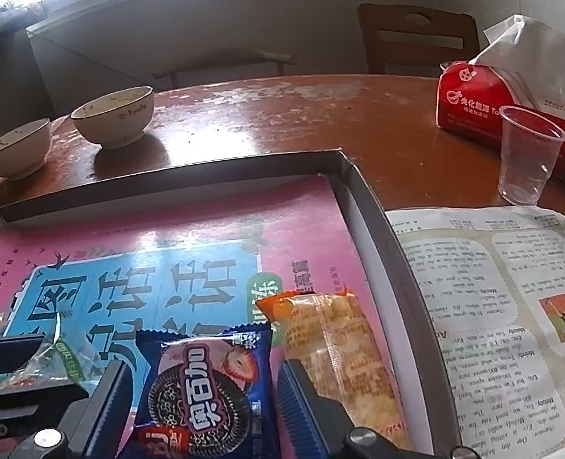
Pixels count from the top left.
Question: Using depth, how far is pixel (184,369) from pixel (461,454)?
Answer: 10.3 centimetres.

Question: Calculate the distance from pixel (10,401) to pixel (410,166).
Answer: 34.5 centimetres.

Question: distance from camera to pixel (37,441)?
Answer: 5.7 centimetres.

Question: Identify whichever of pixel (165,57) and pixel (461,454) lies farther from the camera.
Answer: Pixel (165,57).

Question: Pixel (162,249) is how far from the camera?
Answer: 22.6 centimetres.

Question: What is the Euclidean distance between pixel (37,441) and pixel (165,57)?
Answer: 131.1 centimetres.

